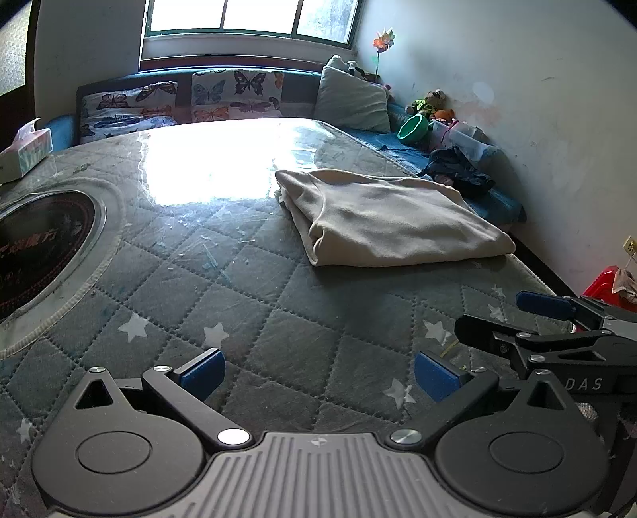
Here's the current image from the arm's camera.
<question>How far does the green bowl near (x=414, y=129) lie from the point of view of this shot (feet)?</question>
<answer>5.7 ft.</answer>
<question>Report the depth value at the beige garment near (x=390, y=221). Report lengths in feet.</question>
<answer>1.0 ft.</answer>
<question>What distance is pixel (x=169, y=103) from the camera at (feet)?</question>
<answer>4.5 ft.</answer>
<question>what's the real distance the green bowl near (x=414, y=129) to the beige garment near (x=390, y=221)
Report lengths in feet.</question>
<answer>6.0 ft.</answer>
